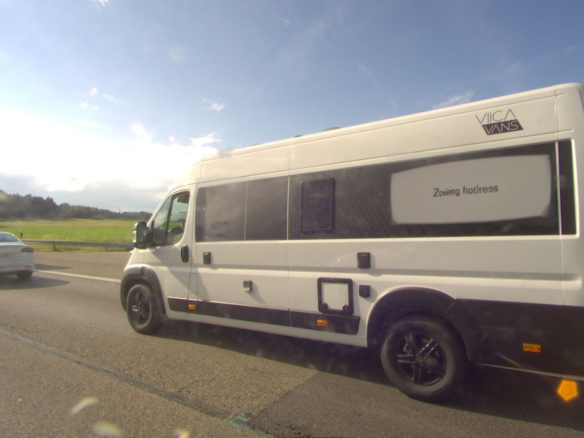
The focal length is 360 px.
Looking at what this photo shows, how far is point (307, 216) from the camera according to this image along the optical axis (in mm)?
3796

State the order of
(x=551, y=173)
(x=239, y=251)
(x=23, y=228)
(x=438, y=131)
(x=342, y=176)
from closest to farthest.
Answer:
(x=551, y=173) → (x=438, y=131) → (x=342, y=176) → (x=239, y=251) → (x=23, y=228)

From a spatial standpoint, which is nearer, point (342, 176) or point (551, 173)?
point (551, 173)

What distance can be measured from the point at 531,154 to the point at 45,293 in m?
9.92

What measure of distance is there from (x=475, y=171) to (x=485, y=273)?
31.9 inches

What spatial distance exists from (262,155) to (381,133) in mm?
1442

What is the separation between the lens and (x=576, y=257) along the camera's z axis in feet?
7.88

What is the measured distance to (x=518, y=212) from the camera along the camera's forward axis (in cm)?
261

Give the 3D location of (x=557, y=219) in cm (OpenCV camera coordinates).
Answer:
(189, 0, 245)

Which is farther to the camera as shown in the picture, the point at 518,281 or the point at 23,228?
the point at 23,228

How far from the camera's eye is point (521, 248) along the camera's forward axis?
2.59m

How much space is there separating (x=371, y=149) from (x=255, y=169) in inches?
56.4

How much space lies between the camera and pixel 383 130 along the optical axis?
11.0 ft

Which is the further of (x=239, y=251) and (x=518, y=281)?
(x=239, y=251)

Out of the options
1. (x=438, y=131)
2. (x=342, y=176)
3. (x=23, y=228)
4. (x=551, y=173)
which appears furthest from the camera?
(x=23, y=228)

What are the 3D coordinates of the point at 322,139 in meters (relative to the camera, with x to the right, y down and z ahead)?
(0.32, -0.79, 3.74)

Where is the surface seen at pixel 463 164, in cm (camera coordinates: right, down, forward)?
(140, -42, 285)

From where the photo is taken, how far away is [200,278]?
4.55 meters

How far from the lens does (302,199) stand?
374 centimetres

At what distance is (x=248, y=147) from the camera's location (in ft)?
15.5

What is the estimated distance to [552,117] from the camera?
257cm

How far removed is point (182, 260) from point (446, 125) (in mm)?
3539

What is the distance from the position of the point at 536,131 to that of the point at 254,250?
112 inches
